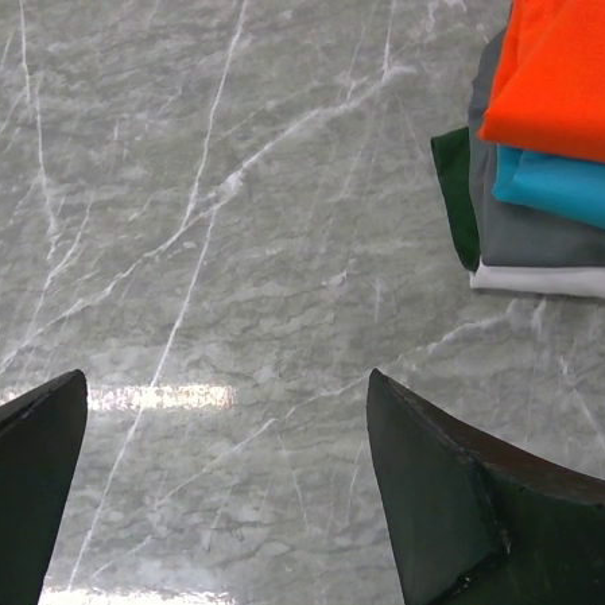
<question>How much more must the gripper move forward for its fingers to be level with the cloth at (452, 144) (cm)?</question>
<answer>Roughly 22.6 centimetres.</answer>
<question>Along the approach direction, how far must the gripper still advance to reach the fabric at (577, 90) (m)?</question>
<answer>I'd say 0.146 metres.</answer>
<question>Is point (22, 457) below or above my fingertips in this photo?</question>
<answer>In the photo, point (22, 457) is below the fingertips.</answer>
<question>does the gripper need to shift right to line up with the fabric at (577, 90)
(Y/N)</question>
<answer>Y</answer>
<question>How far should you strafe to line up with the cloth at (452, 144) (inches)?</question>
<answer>Roughly 5.5 inches right for the cloth at (452, 144).</answer>
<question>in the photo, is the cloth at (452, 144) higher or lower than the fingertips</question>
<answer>In the photo, the cloth at (452, 144) appears higher than the fingertips.</answer>
